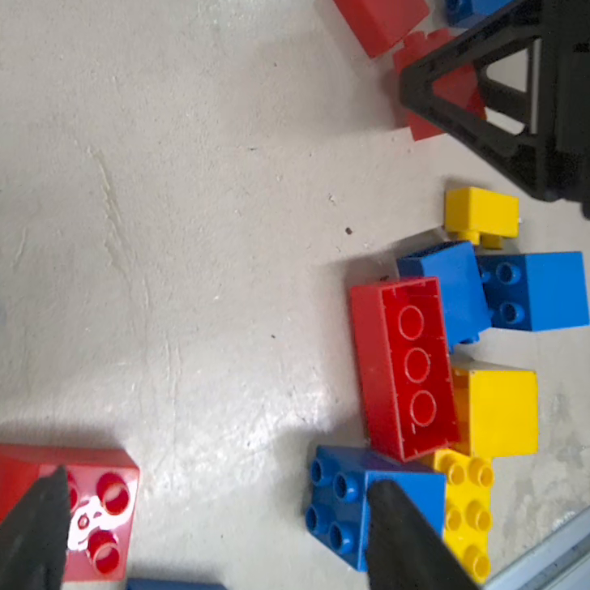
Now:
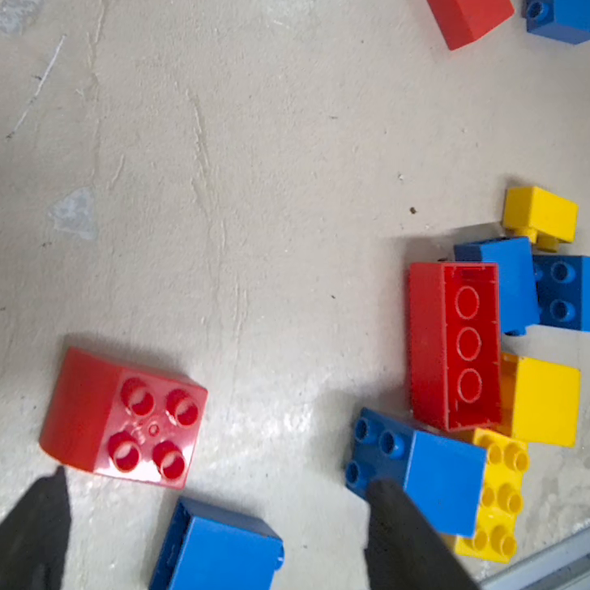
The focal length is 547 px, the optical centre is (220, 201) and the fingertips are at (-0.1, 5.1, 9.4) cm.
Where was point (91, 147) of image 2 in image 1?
out of view
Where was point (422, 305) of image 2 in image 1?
[366, 330]
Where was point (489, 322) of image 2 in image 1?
[436, 339]
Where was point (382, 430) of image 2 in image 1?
[336, 472]
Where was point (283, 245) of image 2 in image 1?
[212, 292]
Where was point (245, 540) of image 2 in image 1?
out of view
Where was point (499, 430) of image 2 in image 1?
[459, 449]
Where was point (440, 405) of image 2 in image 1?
[394, 434]
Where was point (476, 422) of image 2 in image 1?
[434, 445]
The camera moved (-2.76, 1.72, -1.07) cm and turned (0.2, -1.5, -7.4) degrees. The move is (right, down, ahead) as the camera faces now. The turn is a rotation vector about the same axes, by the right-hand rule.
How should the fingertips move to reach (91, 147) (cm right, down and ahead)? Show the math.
In image 1: out of view, so can't triangulate
Estimated depth ≈ 19.9 cm
Right of the camera ≈ -4.7 cm
Down from the camera ≈ -1.8 cm
Offset = (right, down, depth) - fingertips = (-4.7, -1.8, 19.9) - (-0.1, 5.1, 9.4) = (-4.6, -6.9, 10.5) cm
Would the fingertips close on that exact spot? no
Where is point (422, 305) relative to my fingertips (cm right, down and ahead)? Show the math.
In image 1: (366, 330)
Lens distortion: small
With the camera's turn undone = (366, 330) rotated by (-0.2, 1.5, 7.4) degrees = (363, 352)
Disparity in x = 363 - 422 = -59 px
Pixels from centre = 363 - 220 = 143 px
Depth = (focal length · move right - pixels from centre · move ahead) / disparity = (547 · (-2.76) - 143 · (-1.07)) / (-59) = (-1509.72 - (-153.01)) / (-59) = -1356.71 / (-59) = 23.0 cm
Right of the camera ≈ 8.6 cm
Down from the camera ≈ 4.1 cm
Offset = (right, down, depth) - fingertips = (8.6, 4.1, 23.0) - (-0.1, 5.1, 9.4) = (8.7, -1.0, 13.6) cm
Would the fingertips close on that exact spot? no
